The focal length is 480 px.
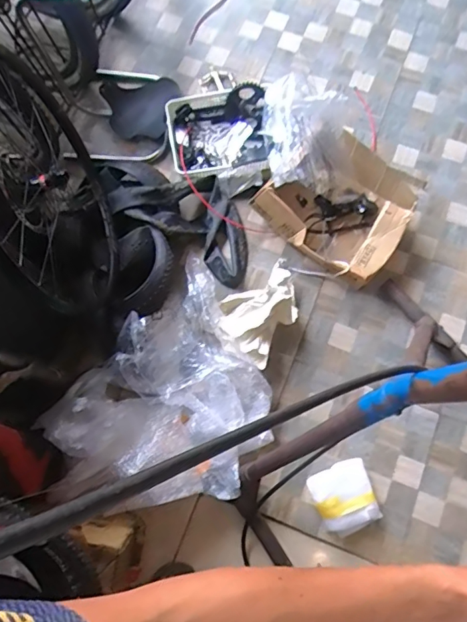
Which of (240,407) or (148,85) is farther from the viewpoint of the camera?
(148,85)

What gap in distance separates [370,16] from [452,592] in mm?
1707

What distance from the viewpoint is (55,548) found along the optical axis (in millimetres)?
723

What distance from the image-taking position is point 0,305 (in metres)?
0.859

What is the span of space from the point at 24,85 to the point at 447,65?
1252 millimetres

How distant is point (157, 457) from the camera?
1138 millimetres

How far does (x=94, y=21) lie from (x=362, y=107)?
0.868 meters

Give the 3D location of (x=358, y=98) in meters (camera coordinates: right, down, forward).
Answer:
(0.389, -0.658, 1.497)

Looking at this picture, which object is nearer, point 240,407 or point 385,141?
point 240,407

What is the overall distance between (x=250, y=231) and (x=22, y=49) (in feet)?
3.440

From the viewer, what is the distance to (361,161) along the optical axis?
1333 millimetres

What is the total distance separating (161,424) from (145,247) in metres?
0.451

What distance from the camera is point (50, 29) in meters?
1.658

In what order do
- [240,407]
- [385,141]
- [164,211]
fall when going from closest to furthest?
1. [240,407]
2. [164,211]
3. [385,141]

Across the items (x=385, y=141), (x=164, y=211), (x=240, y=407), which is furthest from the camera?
(x=385, y=141)

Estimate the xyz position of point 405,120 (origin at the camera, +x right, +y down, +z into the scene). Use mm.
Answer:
(525, -582, 1473)

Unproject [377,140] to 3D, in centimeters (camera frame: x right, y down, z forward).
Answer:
(43.1, -51.4, 145.2)

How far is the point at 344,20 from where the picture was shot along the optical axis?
1573 millimetres

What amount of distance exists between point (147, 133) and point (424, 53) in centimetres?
91.1

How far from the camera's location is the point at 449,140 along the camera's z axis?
56.82 inches

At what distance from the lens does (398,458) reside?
1215mm

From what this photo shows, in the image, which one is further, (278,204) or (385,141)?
(385,141)

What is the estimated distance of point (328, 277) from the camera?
1.339 meters
